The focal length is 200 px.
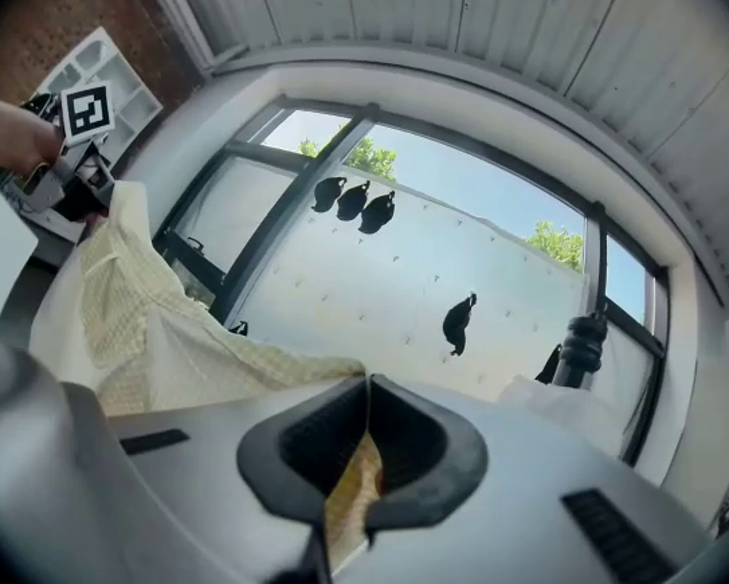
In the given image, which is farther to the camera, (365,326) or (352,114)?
(352,114)

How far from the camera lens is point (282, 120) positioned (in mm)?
1321

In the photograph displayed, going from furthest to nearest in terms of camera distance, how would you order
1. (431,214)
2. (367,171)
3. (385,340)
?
(367,171) → (431,214) → (385,340)

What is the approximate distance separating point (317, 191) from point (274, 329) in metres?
0.749

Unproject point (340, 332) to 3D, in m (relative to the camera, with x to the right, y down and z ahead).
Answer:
(-0.106, 0.177, 0.882)

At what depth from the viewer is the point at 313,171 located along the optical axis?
3.237 feet

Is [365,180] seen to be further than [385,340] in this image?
Yes

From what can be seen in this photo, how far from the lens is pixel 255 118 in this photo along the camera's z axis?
1212mm

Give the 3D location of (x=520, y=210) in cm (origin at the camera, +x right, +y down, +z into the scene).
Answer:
(89.3, -46.0, 93.1)

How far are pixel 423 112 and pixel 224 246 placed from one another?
148.2cm

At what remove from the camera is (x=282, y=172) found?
1092mm

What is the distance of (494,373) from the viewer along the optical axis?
76.7 cm

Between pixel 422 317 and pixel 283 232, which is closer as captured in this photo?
pixel 422 317

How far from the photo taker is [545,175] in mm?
922

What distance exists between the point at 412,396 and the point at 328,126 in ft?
5.486

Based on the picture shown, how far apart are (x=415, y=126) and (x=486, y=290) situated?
45.48 inches

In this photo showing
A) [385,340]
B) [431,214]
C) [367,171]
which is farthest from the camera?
[367,171]

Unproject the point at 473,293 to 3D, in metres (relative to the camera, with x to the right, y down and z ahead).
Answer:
(0.492, 0.010, 0.851)

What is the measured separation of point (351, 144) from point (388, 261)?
819mm

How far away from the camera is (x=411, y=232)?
3.110 feet

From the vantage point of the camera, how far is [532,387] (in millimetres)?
277

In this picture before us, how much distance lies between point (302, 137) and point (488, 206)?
131.0 cm

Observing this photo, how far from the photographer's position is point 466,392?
76.5cm
